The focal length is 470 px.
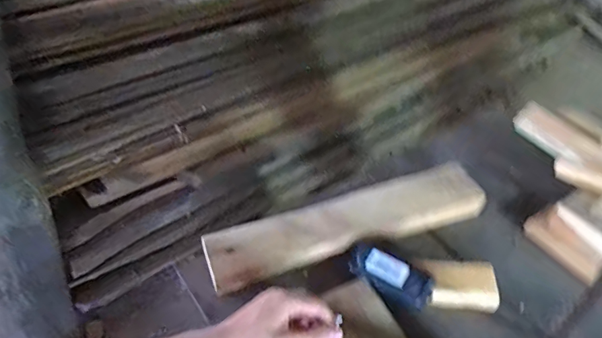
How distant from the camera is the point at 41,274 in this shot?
1243mm

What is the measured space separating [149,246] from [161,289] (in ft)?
0.424

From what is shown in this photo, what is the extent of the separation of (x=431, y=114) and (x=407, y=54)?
24.8 cm

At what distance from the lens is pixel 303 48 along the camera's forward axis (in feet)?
5.171

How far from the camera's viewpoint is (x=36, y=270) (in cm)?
123.7

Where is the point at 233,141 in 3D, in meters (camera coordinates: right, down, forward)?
(-0.209, -0.086, 1.462)

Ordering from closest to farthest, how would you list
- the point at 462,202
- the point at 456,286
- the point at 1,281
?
the point at 456,286
the point at 462,202
the point at 1,281

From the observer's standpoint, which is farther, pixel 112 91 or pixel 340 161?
pixel 340 161

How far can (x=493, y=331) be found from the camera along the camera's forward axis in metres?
0.572

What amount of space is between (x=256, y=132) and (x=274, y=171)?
140 mm

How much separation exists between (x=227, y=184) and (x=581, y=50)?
1.916 meters

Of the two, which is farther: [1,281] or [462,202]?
[1,281]

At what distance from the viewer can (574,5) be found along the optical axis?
242.8cm

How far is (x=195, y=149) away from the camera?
1401 mm

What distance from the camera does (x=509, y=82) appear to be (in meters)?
2.059

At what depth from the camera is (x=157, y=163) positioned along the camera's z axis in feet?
4.461

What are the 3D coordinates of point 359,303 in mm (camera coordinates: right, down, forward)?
(70, 160, 563)

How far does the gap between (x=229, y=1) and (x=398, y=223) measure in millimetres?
1062

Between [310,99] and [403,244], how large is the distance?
1.003m

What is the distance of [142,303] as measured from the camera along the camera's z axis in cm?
131.2

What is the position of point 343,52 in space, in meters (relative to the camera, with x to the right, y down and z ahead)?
(0.150, -0.407, 1.658)

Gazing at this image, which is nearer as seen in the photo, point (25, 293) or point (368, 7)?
point (25, 293)

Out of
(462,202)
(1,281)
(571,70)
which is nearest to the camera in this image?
(462,202)
